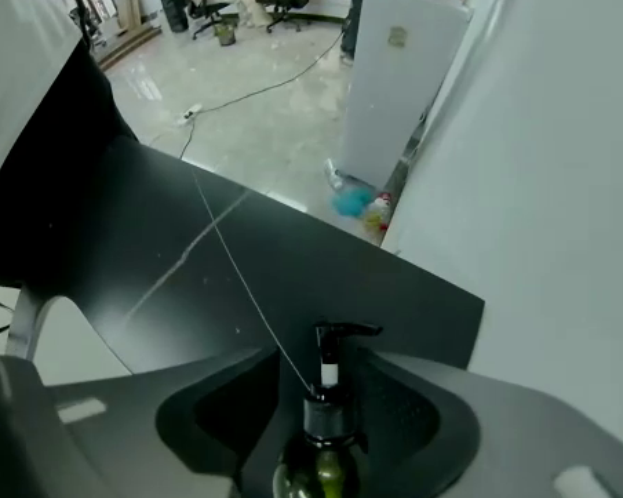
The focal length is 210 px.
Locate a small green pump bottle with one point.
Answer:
(320, 484)

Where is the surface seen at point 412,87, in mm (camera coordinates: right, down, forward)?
(325, -530, 533)

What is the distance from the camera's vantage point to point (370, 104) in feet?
2.223

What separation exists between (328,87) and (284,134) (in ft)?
2.441

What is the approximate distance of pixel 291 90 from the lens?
156.2 cm

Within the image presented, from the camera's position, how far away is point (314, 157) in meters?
1.304

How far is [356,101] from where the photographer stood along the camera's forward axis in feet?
2.294

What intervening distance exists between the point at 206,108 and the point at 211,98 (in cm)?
14.3

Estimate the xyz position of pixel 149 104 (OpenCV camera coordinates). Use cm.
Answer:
(-162.0, -141.6, 152.1)

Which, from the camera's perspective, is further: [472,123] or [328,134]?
[328,134]

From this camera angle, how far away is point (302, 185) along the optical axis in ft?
4.042

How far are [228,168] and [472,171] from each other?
1.352 metres

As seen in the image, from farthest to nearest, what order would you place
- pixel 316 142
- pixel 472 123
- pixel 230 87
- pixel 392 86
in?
pixel 230 87 → pixel 316 142 → pixel 392 86 → pixel 472 123

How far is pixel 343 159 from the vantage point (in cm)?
105.4

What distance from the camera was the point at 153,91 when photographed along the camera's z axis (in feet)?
5.220

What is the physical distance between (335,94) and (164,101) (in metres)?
1.623

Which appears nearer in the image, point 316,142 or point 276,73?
point 316,142

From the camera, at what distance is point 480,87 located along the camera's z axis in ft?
0.982
